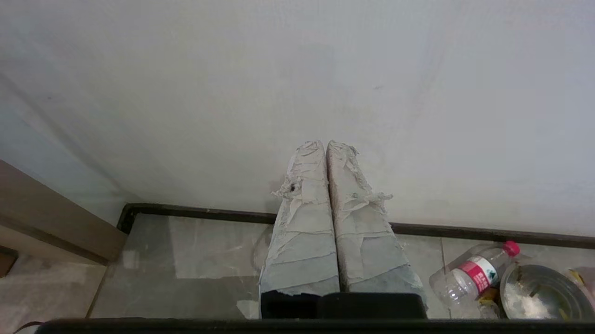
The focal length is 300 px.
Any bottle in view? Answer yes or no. Yes.
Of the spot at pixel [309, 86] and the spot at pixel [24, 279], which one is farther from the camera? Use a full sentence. In this photo, of the spot at pixel [24, 279] and the spot at pixel [309, 86], the more distant one is the spot at pixel [24, 279].
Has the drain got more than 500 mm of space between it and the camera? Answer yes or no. There isn't a drain in this view.
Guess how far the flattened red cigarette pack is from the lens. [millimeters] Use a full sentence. I'd need a view that shows the flattened red cigarette pack, and this one doesn't.
